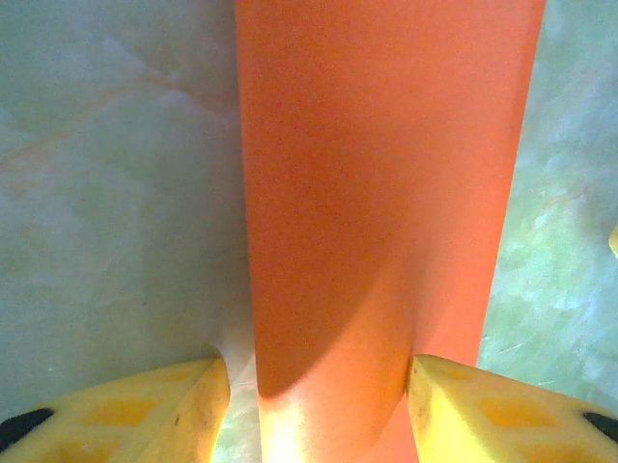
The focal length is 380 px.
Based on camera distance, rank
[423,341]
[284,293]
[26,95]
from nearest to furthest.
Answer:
[26,95]
[284,293]
[423,341]

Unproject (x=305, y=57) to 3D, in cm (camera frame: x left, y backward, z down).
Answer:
(0.1, -7.2, -3.3)

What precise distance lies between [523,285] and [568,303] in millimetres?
40

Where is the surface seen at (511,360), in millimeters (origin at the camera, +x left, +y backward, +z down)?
(-85, -158, 54)

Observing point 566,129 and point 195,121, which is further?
point 566,129

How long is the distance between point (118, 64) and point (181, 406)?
0.060 m

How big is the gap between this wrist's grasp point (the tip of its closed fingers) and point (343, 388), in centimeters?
1.6

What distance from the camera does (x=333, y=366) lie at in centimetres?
9.7

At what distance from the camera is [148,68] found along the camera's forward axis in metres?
0.064

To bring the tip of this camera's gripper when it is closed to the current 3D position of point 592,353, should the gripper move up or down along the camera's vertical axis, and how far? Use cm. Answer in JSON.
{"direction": "down", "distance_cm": 3.4}

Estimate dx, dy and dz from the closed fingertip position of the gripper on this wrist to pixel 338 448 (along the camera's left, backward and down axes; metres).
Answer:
(-0.007, -0.014, 0.033)

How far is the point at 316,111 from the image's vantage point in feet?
0.248

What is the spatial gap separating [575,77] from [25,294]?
0.153 meters

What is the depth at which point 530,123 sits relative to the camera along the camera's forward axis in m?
0.114

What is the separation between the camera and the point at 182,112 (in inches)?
2.72

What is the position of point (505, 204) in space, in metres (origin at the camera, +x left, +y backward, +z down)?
(-0.061, -0.117, -0.008)

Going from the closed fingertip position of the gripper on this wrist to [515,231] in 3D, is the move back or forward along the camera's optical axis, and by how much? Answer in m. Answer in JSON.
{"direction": "forward", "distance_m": 0.033}

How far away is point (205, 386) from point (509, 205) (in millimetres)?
105

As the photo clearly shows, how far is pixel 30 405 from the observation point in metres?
0.074

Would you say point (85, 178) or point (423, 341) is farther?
point (423, 341)

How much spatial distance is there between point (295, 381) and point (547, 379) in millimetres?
150

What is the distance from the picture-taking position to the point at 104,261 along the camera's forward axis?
0.072m

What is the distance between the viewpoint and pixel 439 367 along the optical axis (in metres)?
0.081

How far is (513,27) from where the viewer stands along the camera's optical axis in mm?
95

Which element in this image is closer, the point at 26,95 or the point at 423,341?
the point at 26,95

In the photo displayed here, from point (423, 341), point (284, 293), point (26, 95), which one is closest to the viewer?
point (26, 95)
